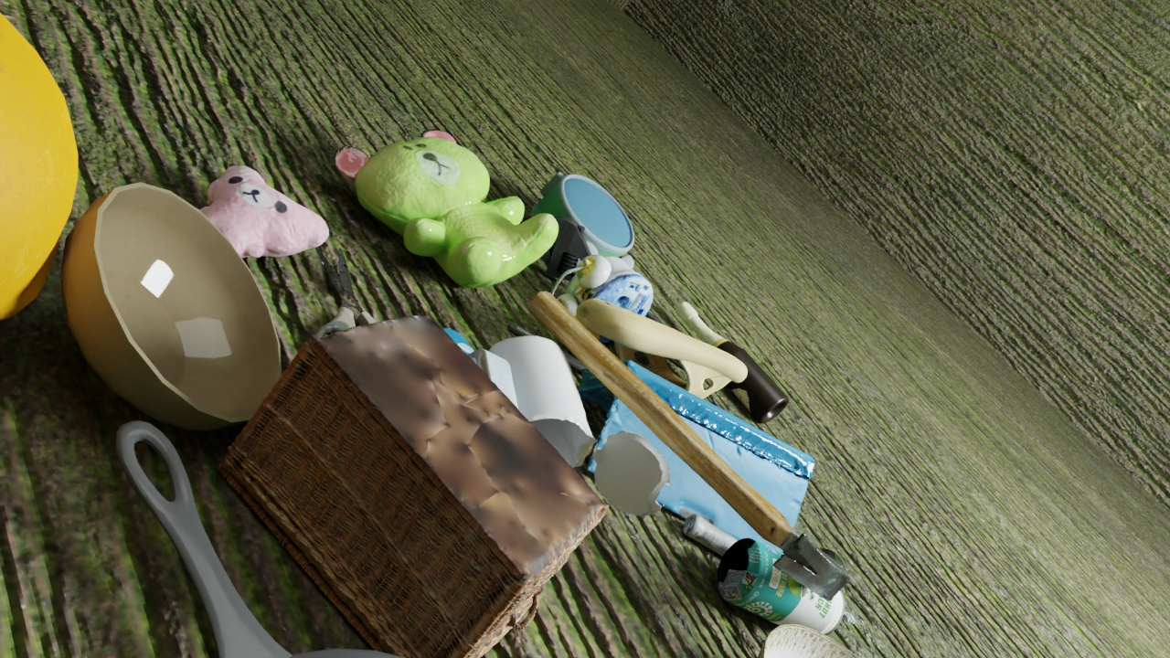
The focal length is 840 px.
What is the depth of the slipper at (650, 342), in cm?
86.3
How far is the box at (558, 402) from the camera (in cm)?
66.1
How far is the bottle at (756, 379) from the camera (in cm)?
103.7
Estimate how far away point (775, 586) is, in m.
0.732
